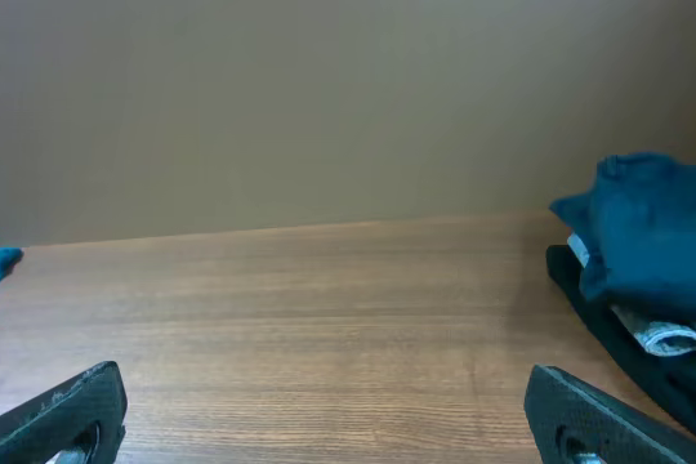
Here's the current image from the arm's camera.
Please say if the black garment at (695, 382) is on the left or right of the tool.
right
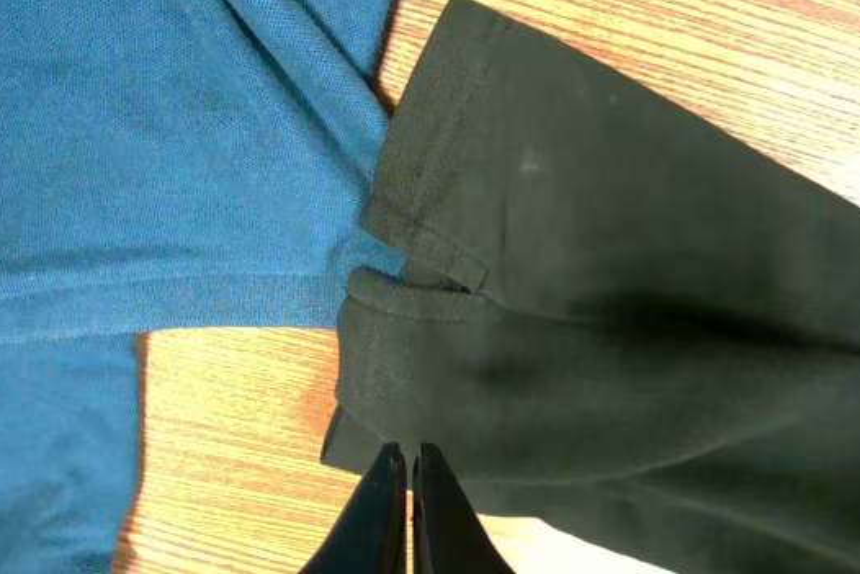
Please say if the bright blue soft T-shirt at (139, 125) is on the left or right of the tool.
left
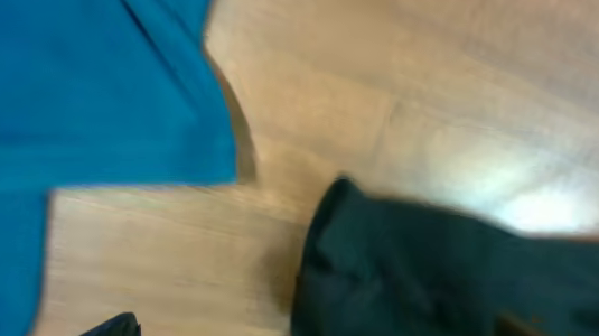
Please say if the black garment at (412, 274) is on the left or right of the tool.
right
